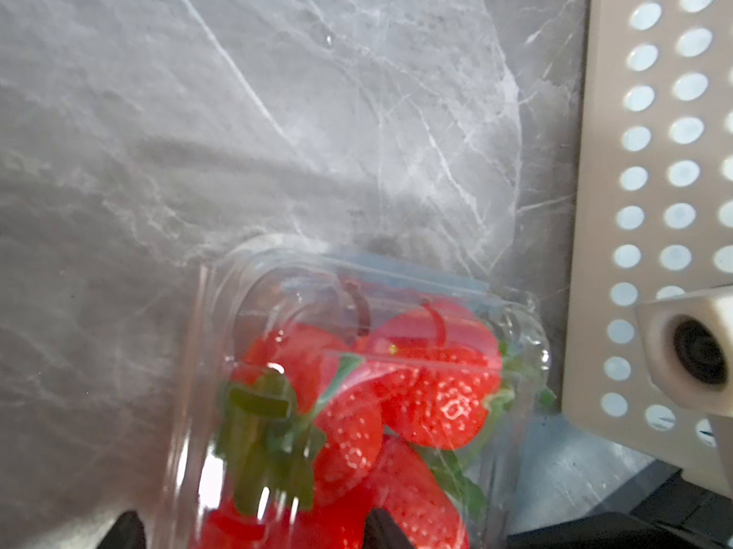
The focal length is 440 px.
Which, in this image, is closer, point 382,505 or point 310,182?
point 382,505

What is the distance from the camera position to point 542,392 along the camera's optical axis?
0.739 ft

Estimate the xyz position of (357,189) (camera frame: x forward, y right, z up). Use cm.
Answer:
(14.1, -0.4, 2.5)

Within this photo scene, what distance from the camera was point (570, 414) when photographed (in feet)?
0.770

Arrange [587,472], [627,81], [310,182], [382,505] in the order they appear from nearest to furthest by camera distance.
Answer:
[382,505] < [310,182] < [627,81] < [587,472]

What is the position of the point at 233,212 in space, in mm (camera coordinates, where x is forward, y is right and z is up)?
(113, -36, 15)

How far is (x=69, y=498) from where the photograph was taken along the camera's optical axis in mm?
88

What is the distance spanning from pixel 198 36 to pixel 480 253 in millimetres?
126

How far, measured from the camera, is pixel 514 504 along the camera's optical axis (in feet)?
0.711

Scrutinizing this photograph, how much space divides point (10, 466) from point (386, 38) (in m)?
0.151

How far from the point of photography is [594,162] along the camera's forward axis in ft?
0.727

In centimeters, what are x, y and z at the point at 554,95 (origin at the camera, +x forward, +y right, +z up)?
(21.2, 7.5, 7.1)

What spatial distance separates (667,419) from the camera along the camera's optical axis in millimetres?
209

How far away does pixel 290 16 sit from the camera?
0.121 meters

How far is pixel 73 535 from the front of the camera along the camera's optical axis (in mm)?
89

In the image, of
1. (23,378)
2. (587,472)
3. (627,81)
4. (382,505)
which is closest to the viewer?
(23,378)

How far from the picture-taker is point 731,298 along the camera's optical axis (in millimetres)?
150

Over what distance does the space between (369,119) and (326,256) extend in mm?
43

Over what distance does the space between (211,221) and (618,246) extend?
179 millimetres

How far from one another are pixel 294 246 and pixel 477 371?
5.9cm

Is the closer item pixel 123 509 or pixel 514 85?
pixel 123 509

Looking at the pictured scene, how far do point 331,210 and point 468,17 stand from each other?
0.088m

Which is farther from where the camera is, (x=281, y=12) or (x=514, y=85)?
(x=514, y=85)
